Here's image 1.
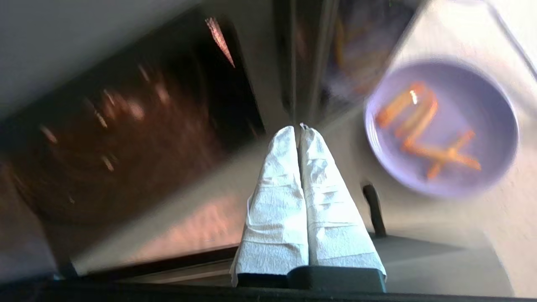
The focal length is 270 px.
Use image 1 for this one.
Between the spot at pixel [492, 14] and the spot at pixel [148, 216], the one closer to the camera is the spot at pixel [148, 216].
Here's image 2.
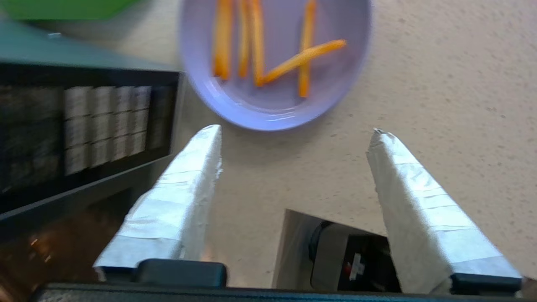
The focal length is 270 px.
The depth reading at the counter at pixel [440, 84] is 252mm.
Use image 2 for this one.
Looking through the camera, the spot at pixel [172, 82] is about 323mm away.
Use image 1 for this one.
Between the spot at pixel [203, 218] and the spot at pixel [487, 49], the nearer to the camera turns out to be the spot at pixel [203, 218].
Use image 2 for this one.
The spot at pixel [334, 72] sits 287mm from the camera.
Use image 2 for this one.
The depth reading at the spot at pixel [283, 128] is 294mm.
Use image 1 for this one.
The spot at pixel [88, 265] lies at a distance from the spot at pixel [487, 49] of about 658mm.
